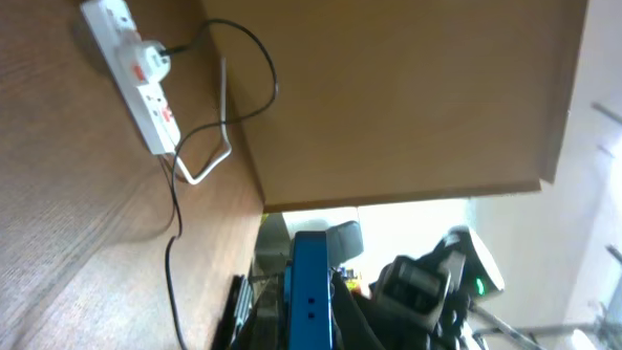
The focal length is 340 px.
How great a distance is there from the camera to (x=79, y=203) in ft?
1.14

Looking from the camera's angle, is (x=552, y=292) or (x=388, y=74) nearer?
(x=388, y=74)

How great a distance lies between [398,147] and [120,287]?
72.5cm

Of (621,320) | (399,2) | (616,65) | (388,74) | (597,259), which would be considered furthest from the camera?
(597,259)

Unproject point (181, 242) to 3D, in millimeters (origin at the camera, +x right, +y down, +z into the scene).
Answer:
(-203, 106, 535)

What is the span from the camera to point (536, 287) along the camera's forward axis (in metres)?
3.25

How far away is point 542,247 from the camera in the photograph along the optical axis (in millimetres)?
3025

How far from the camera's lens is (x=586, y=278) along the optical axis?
3.03 metres

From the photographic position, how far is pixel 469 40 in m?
0.76

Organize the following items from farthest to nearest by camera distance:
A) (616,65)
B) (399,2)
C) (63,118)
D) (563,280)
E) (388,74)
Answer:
1. (563,280)
2. (616,65)
3. (388,74)
4. (399,2)
5. (63,118)

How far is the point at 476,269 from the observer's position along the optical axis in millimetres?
330

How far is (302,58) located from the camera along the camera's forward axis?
2.692 ft

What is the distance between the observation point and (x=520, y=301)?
3.36 meters

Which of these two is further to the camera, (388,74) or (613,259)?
(613,259)

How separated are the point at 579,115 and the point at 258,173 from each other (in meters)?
2.54

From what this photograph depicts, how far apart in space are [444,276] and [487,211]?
3.02 meters

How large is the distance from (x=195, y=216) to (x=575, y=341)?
146.23 inches

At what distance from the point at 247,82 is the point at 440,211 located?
8.401 feet

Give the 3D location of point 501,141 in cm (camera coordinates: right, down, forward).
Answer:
(49.2, -8.5, 87.5)

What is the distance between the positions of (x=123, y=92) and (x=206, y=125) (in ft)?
0.83

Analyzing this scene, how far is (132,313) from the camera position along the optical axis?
404 mm

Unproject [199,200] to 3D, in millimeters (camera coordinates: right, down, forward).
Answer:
(-201, 46, 616)

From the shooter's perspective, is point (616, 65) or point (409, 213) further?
point (409, 213)
